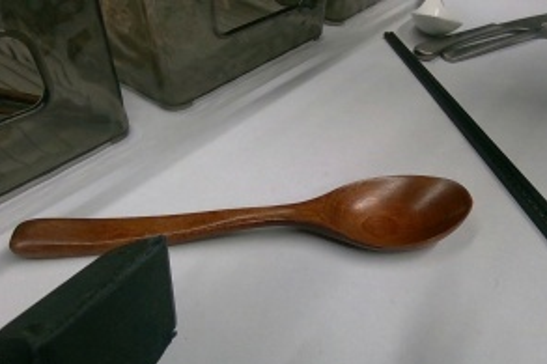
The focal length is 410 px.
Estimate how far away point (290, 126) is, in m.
0.230
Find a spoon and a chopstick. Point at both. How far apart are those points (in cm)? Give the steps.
Spoon: pixel (245, 221), depth: about 16.6 cm
Chopstick: pixel (478, 140), depth: about 24.0 cm
Difference across the image: about 13.2 cm
Depth difference = 24.0 - 16.6 = 7.4 cm
Distance = sqrt(difference across the image^2 + depth difference^2) = sqrt(13.2^2 + 7.4^2) = 15.1 cm
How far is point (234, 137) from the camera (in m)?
0.217
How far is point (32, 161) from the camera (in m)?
0.171
